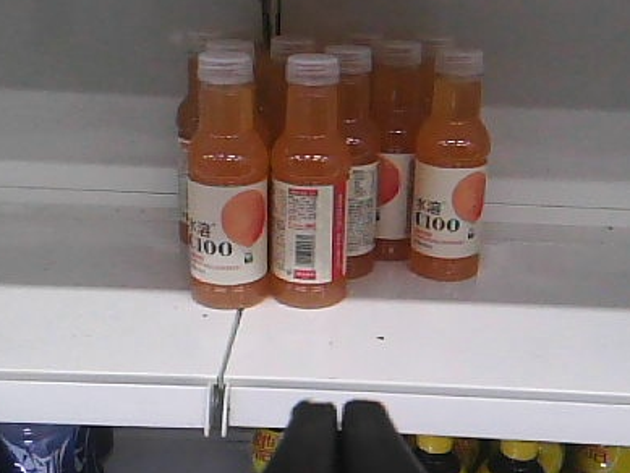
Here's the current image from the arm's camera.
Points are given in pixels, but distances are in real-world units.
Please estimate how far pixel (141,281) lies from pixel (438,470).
Approx. 29.8 centimeters

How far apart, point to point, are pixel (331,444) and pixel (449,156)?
Approx. 59.1 centimeters

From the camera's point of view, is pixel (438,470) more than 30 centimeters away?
Yes

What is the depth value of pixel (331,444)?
Approx. 10.0 centimeters

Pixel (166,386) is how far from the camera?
Approx. 54.8 centimeters

